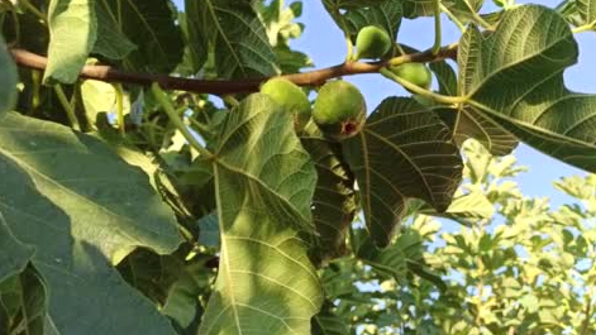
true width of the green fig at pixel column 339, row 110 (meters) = 0.03
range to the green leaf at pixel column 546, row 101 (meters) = 0.78
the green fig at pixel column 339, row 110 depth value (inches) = 30
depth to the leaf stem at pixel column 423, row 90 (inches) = 32
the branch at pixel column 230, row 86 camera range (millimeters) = 830
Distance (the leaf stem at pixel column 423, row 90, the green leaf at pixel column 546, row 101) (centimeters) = 8
